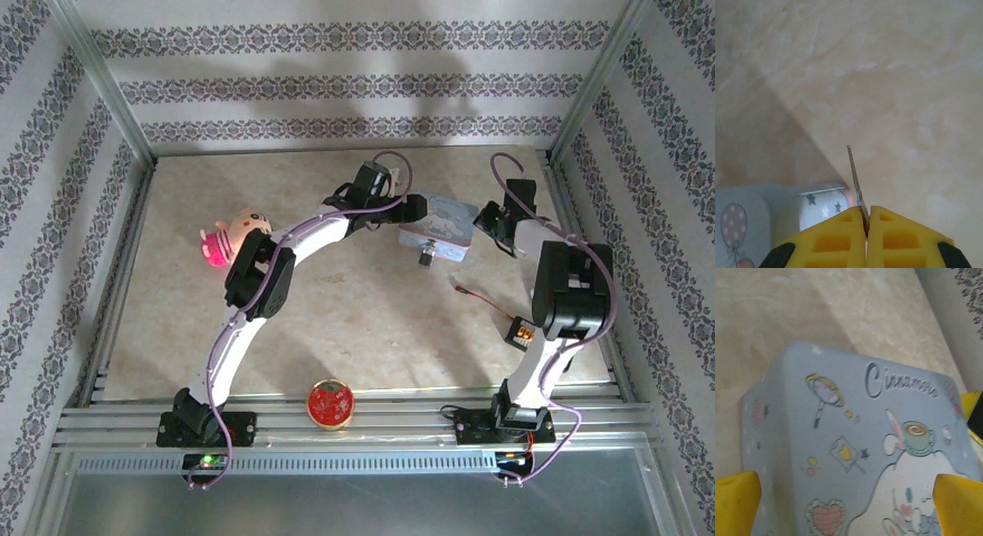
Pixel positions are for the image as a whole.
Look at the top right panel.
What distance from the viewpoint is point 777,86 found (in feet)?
0.647

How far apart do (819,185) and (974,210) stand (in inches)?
3.52

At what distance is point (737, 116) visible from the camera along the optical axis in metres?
0.215

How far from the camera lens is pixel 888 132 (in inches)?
5.75

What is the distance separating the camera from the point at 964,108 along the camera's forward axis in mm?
127

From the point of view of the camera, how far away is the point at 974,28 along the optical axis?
0.429 feet

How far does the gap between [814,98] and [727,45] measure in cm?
13.4

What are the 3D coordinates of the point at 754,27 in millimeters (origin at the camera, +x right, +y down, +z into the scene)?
(-93, -105, 222)

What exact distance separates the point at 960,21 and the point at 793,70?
5.23 inches

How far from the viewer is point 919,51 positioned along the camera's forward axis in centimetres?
14.5

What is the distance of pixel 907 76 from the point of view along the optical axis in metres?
0.146

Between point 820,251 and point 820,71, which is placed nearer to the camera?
point 820,251

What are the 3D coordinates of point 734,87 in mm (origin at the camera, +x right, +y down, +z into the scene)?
(-113, -46, 223)

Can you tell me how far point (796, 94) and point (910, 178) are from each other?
0.114 metres

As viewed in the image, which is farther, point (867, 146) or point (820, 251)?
point (867, 146)

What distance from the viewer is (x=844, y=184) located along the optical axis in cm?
15.3

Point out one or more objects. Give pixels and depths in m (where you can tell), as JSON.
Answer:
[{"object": "tin", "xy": [728, 229], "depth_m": 0.092}, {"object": "key", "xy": [855, 179]}]
